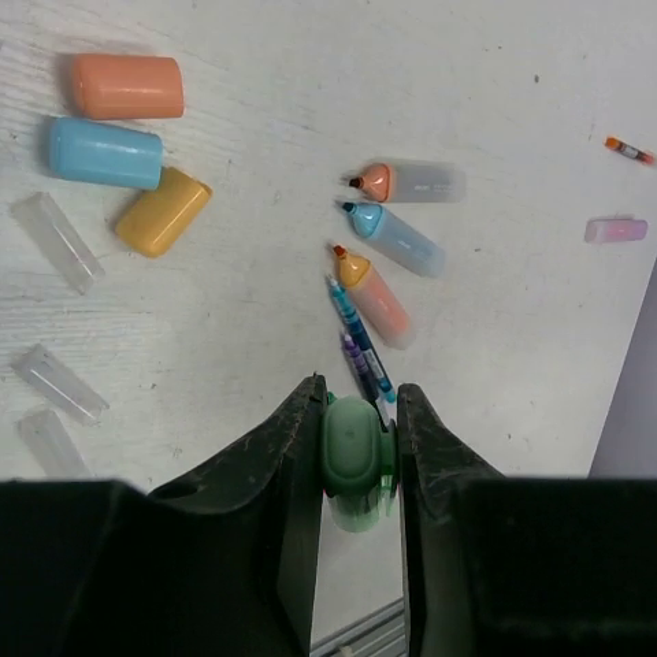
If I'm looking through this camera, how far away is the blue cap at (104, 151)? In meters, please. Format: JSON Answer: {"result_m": 0.211}
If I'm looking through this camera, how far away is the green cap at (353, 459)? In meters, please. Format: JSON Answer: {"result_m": 0.119}
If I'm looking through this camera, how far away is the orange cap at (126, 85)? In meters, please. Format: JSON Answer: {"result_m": 0.209}
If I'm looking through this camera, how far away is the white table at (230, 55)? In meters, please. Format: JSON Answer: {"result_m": 0.251}
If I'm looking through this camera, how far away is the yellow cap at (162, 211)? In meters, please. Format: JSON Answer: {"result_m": 0.234}
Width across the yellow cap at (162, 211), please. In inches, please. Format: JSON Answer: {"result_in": 0.9}
